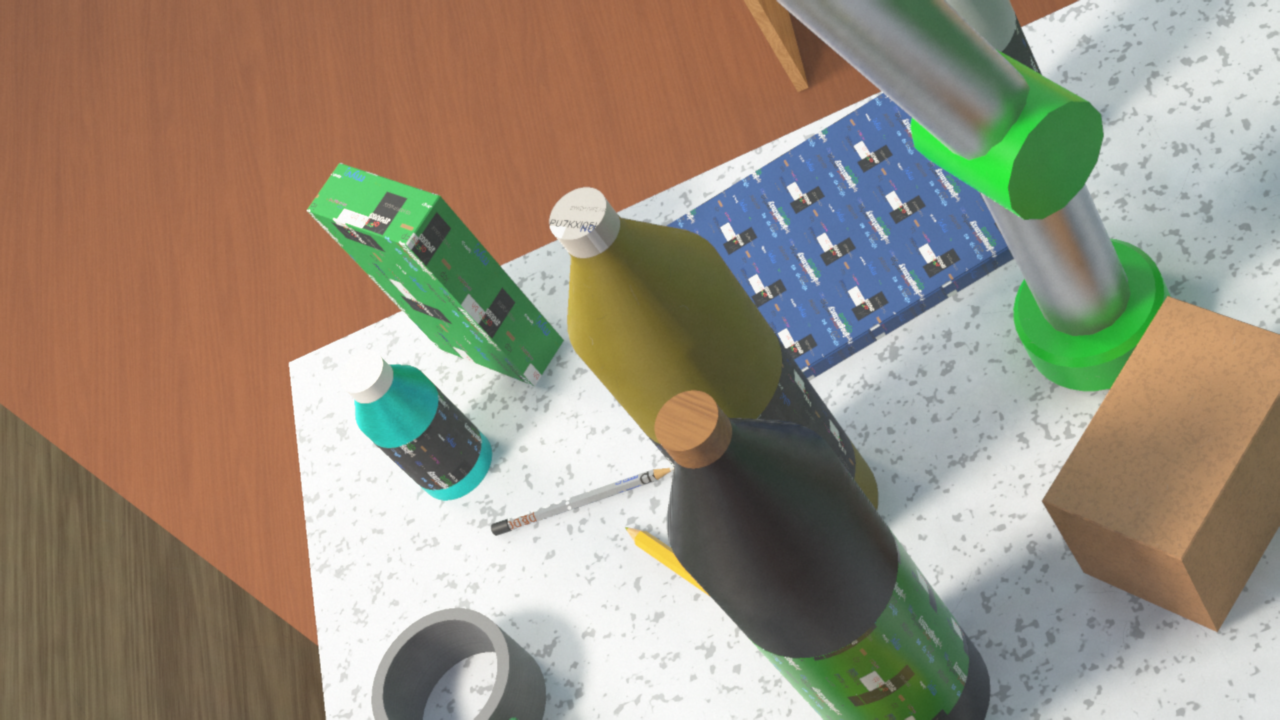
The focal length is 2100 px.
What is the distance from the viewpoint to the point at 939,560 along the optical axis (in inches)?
46.58

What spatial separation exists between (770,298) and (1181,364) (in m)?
0.308

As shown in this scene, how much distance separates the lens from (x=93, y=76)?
124.65 inches

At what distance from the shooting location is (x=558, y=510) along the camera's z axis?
1308 mm

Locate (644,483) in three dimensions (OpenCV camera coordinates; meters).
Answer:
(0.003, 0.076, 1.292)

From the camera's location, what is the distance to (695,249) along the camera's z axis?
1045mm

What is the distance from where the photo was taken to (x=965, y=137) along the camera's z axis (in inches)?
40.26

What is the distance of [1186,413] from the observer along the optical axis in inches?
41.97

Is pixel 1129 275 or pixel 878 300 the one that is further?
pixel 878 300

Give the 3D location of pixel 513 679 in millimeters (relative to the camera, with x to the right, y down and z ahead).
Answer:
(-73, 184, 1213)

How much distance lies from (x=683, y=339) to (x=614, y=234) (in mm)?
66

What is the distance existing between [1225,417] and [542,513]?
1.448 ft

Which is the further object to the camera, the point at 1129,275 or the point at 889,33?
the point at 1129,275

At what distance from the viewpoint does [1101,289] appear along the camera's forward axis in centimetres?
114.9

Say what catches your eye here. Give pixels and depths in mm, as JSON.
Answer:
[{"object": "bottle", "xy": [812, 570], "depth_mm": 948}]

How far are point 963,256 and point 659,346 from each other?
12.11 inches

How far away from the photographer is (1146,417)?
1.075m

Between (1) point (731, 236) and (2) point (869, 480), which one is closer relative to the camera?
(2) point (869, 480)
